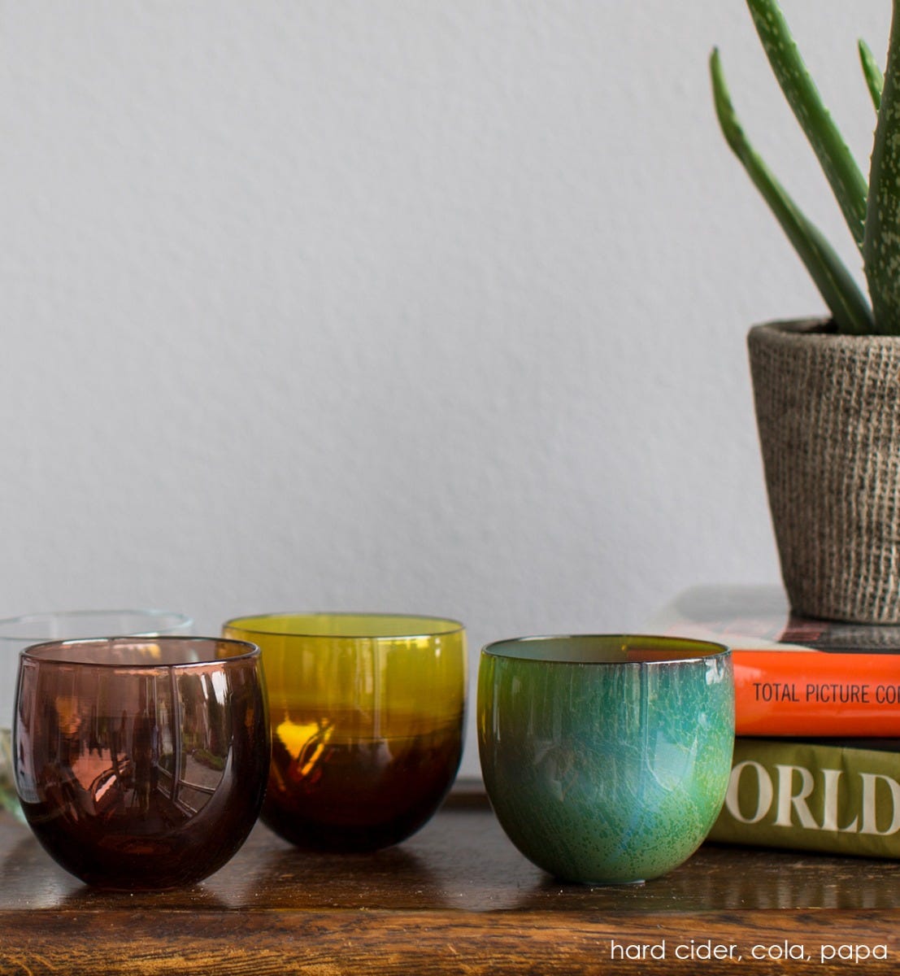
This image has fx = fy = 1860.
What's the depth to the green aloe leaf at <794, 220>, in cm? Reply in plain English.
The camera is separated from the green aloe leaf at <794, 220> by 72.9 cm.
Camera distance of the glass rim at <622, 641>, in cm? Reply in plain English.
The glass rim at <622, 641> has a depth from the camera of 67.9 cm.
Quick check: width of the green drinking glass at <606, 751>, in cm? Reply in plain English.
The real-world width of the green drinking glass at <606, 751> is close to 8.5 cm.
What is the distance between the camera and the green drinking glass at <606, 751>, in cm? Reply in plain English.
From the lens, the green drinking glass at <606, 751> is about 61.4 cm away.
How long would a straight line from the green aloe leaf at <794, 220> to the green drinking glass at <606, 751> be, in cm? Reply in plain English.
The green aloe leaf at <794, 220> and the green drinking glass at <606, 751> sit about 23.8 cm from each other.
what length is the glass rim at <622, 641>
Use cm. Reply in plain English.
Taking its longest dimension, the glass rim at <622, 641> measures about 8.9 cm.
